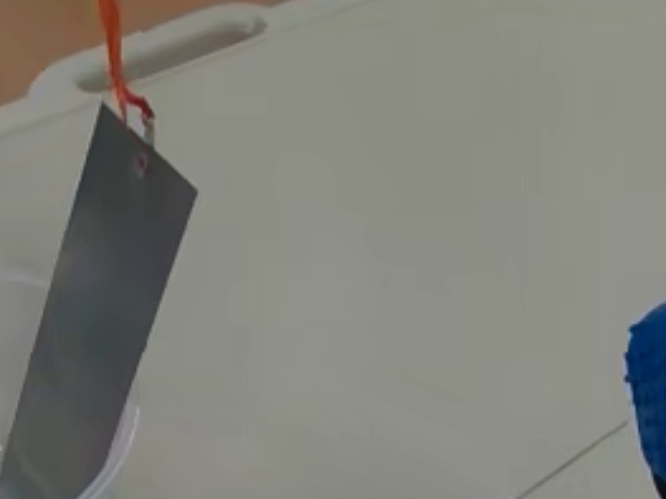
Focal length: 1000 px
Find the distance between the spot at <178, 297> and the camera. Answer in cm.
Around 38 centimeters

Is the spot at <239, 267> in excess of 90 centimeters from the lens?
Nope

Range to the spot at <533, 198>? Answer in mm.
Around 440 millimeters

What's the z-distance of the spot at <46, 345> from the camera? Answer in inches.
Around 11 inches

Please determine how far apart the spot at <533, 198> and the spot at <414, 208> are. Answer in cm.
Around 5 centimeters

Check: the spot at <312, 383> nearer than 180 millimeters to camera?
Nope

